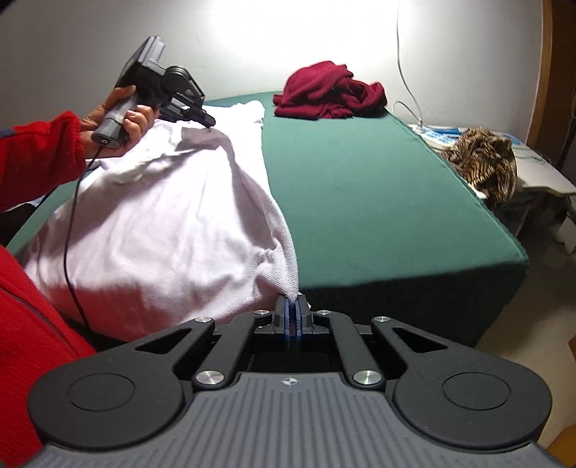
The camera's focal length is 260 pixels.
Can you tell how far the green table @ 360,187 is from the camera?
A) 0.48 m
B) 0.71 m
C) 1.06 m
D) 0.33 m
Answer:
D) 0.33 m
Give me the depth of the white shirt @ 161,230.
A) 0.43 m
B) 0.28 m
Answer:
B) 0.28 m
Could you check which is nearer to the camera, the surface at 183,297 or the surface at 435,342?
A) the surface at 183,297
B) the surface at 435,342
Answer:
B) the surface at 435,342
